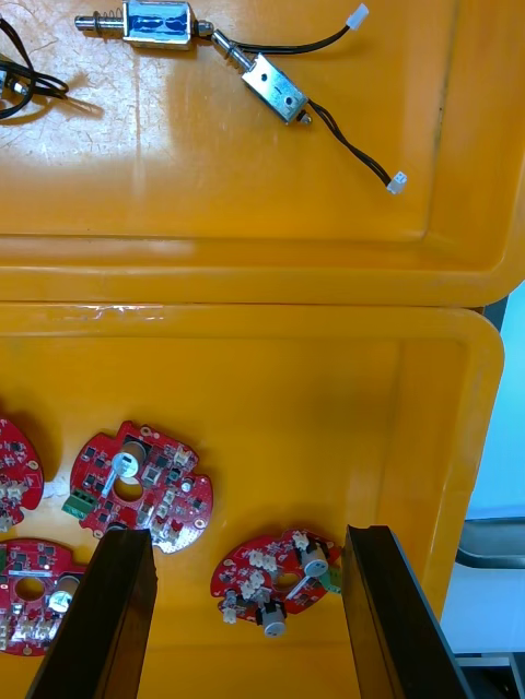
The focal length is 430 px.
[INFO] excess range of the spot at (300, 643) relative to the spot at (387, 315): 15.2 cm
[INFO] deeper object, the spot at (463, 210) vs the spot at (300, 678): the spot at (300, 678)
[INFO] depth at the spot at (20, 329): 17.5 cm
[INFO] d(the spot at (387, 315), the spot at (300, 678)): 29.4 cm
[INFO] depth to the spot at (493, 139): 18.0 cm
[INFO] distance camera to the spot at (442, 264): 18.6 cm
